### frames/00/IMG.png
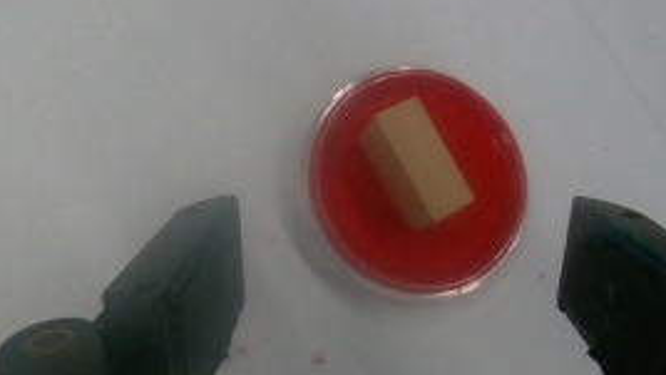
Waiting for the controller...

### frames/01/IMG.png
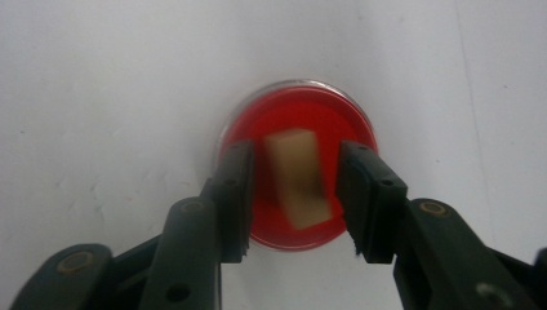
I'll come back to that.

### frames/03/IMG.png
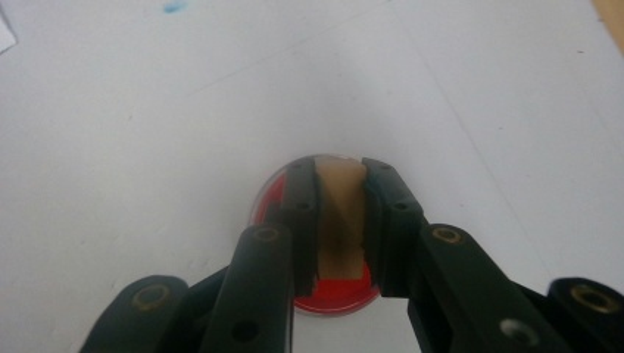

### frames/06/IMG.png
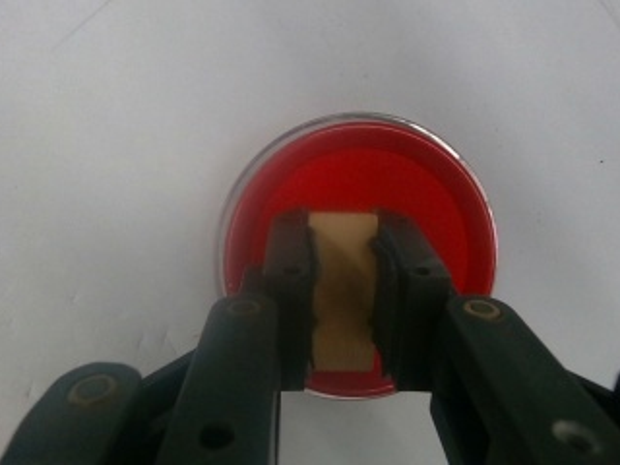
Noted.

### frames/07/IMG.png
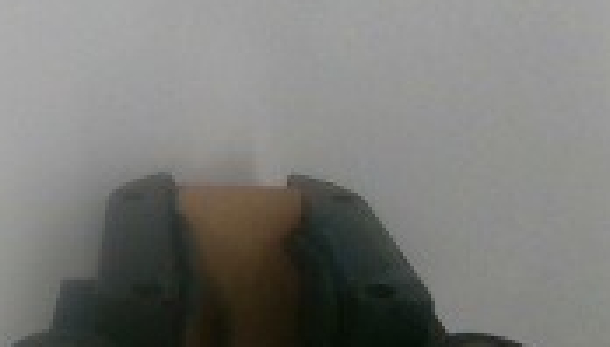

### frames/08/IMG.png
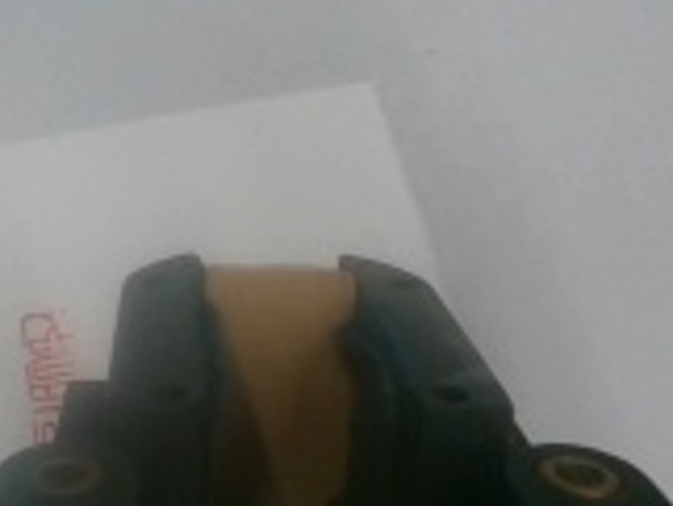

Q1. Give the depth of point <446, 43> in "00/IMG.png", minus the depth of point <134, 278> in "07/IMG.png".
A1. 13.2 cm

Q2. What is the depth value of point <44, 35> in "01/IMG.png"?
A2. about 10.8 cm

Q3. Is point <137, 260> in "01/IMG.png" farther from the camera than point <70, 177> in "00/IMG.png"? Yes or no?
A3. no

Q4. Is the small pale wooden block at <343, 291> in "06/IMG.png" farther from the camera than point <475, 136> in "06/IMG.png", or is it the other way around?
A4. point <475, 136> in "06/IMG.png"

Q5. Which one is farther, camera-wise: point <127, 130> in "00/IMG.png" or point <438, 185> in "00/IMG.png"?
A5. point <127, 130> in "00/IMG.png"

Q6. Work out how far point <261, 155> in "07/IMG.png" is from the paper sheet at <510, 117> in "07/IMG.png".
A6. about 3.8 cm

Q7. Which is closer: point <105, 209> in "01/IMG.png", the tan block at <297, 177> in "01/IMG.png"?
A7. the tan block at <297, 177> in "01/IMG.png"

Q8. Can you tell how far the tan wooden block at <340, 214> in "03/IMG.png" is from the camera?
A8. about 10.1 cm

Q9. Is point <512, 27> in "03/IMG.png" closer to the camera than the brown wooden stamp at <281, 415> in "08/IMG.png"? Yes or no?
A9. no

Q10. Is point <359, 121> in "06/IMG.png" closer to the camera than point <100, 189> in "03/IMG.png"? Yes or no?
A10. yes

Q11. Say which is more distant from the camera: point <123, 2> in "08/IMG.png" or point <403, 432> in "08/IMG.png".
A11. point <123, 2> in "08/IMG.png"

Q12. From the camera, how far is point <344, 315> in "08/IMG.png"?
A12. about 10.4 cm

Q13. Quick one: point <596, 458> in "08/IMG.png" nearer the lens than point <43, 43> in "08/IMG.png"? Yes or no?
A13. yes

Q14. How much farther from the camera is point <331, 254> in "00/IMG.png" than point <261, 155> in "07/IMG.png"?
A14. 6.8 cm

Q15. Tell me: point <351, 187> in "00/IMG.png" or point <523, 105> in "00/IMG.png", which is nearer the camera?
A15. point <351, 187> in "00/IMG.png"

